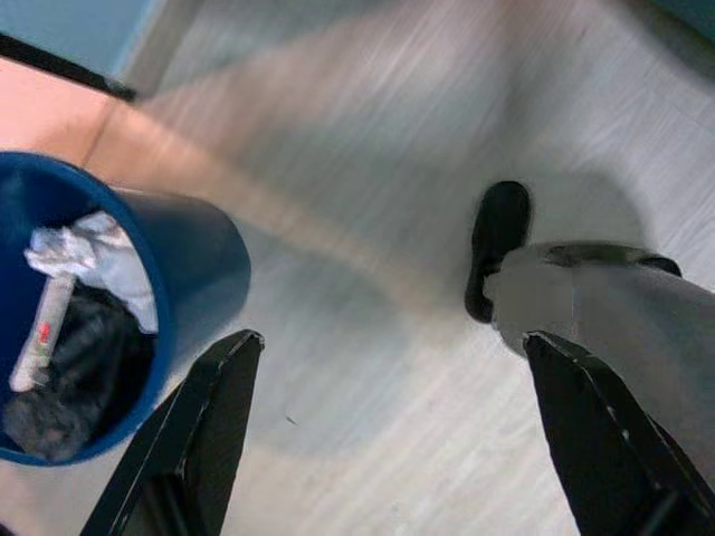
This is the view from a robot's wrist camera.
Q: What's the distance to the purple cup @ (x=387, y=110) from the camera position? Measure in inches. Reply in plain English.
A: The camera can't see the purple cup from here.
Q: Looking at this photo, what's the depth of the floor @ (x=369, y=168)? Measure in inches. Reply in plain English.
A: It's 23.9 inches away.
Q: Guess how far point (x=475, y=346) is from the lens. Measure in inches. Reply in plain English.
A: Estimated at 24.5 inches.
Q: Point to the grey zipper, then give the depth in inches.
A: This image doesn't seem to have a grey zipper in it.
